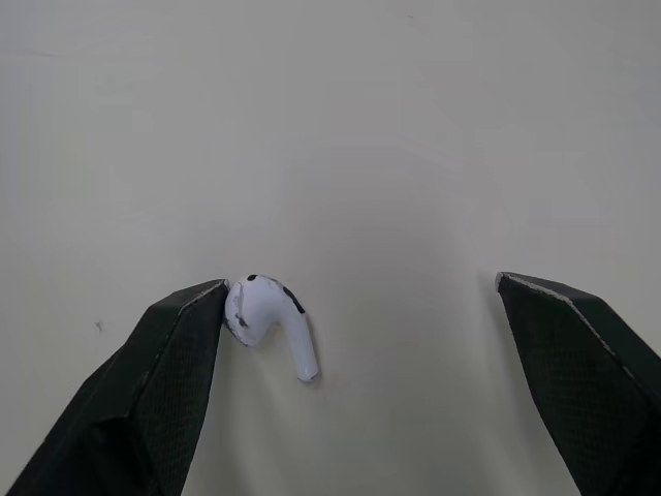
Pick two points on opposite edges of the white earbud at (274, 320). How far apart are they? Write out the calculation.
Actual size ≈ 2.7 cm
Endpoints: (228, 292), (313, 345)
Size in pixels = √((313 - 228)² + (345 - 292)²) = 100 px
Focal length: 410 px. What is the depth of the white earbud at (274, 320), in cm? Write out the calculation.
Distance = focal length × actual size / size in pixels = 410 × 2.7 / 100 = 11.1 cm
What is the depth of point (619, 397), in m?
0.06
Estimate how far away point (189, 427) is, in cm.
7.5
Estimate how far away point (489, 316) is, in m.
0.12
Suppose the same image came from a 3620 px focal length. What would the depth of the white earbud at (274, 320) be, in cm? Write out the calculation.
Distance = focal length × actual size / size in pixels = 3620 × 2.7 / 100 = 97.7 cm
